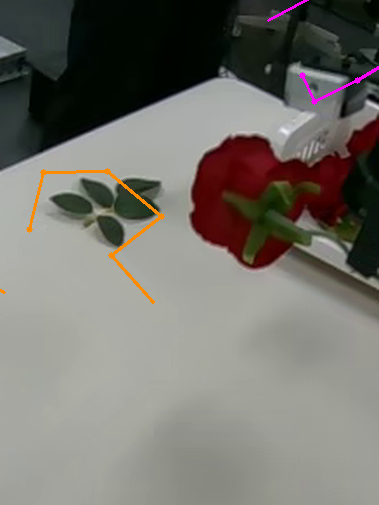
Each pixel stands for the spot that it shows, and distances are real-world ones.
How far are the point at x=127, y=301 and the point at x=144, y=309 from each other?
1.7 cm
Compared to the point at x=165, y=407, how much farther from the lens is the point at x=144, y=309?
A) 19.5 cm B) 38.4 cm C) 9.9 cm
C
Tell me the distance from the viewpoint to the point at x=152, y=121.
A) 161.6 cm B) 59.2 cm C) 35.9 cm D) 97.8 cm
D
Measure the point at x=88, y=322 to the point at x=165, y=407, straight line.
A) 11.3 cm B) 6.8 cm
A
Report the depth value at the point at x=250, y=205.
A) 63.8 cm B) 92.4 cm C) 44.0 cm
C
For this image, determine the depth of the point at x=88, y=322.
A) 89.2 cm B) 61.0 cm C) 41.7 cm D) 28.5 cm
B
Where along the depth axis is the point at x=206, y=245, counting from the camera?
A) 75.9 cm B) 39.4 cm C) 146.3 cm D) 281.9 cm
A
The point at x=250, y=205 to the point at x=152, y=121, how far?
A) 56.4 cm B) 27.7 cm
A
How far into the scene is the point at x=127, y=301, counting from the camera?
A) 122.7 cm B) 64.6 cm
B
